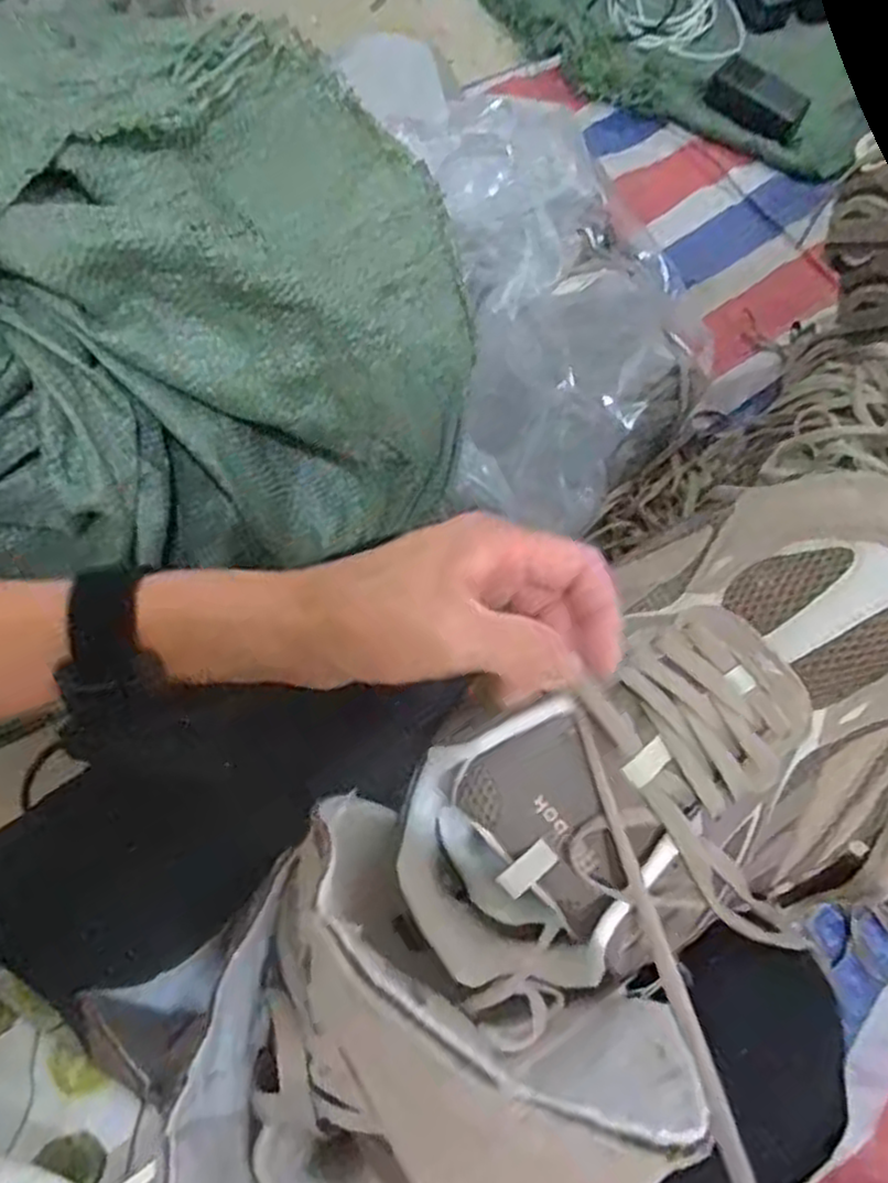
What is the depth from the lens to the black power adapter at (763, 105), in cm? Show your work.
Edges: (712, 74), (799, 127)
Actual span across the line of sight ≈ 13.4 cm
Span in pixels = sqrt((799 - 712)^2 + (127 - 74)^2) = 102 px
Focal length ≈ 790 px
Depth = focal length * actual span / span in pixels = 790 * 13.4 / 102 = 103.8 cm
